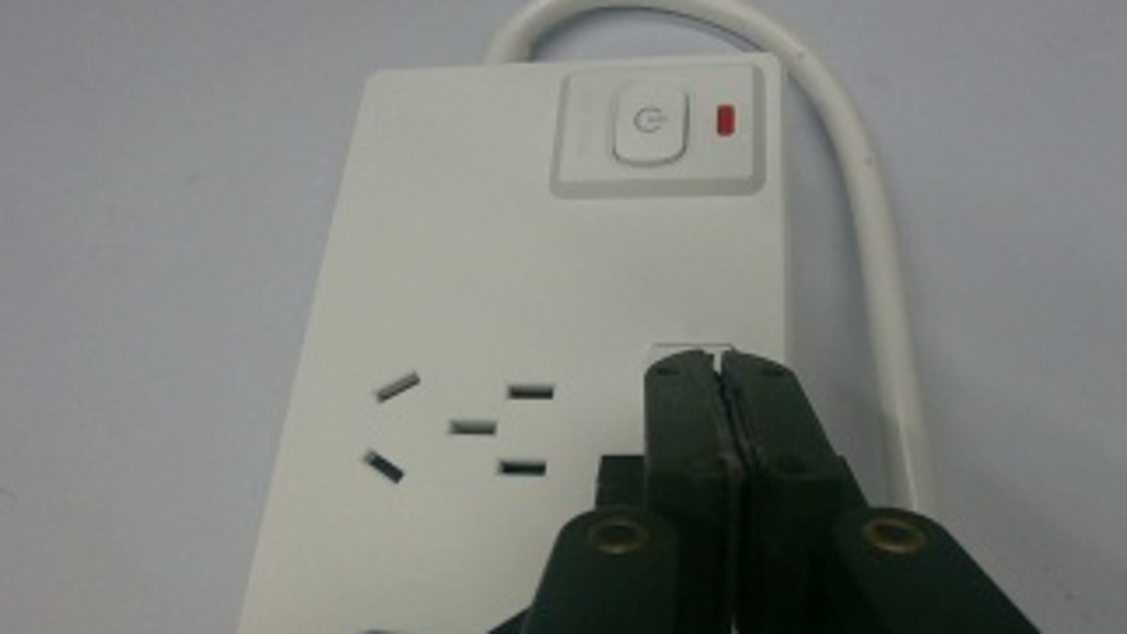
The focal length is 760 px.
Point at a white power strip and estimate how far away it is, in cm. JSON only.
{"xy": [558, 239], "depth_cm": 13.5}
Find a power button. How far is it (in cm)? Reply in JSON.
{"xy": [649, 138], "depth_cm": 13.7}
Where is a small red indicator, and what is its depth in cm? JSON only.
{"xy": [726, 110], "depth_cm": 13.7}
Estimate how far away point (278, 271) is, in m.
0.170
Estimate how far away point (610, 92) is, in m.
0.143
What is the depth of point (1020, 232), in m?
0.150
